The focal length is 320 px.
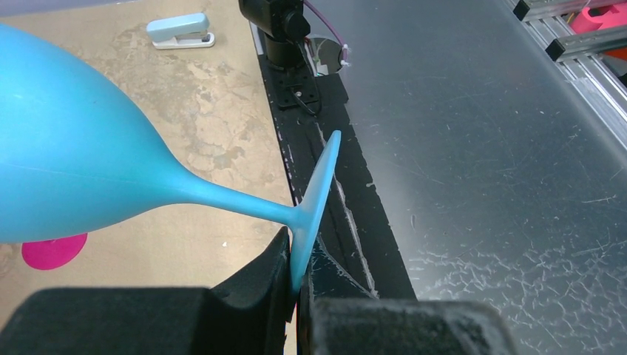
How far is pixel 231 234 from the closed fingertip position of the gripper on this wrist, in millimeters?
286

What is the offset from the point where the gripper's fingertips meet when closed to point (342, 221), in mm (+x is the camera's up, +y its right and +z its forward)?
(-29, 40, 270)

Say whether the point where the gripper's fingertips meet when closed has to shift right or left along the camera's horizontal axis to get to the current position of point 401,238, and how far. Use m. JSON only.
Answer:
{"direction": "right", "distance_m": 0.115}

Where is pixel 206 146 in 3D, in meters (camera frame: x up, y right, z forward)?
(0.050, -0.165, 0.470)

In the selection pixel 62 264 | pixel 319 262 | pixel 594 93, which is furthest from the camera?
pixel 594 93

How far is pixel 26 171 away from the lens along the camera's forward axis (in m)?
0.095

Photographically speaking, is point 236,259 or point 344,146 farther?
point 344,146

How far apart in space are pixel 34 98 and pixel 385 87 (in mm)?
488

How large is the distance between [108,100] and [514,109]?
566 mm

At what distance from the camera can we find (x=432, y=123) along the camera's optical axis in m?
0.492

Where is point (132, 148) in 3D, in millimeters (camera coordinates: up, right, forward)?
(11, -65, 111)

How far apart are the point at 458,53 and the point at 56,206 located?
24.32 inches

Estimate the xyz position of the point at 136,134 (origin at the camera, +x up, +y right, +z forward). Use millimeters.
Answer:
(17, -66, 114)

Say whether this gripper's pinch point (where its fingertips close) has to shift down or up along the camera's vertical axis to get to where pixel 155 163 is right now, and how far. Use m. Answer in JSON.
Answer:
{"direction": "up", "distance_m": 0.031}

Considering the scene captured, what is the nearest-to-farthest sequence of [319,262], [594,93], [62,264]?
[319,262]
[62,264]
[594,93]

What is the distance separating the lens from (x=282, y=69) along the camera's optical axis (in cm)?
51.6

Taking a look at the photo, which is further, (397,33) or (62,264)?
(397,33)

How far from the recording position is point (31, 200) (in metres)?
0.098

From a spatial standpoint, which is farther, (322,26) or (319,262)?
(322,26)

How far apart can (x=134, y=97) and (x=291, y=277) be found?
52.8 cm

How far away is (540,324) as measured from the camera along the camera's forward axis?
366 millimetres

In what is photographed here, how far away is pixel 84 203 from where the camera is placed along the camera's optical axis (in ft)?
0.348

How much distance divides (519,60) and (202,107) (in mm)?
555

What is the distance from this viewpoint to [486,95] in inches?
20.51

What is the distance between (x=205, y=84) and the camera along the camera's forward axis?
52.4 centimetres

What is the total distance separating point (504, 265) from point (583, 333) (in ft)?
0.345

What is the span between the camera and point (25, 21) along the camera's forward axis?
58.0 cm
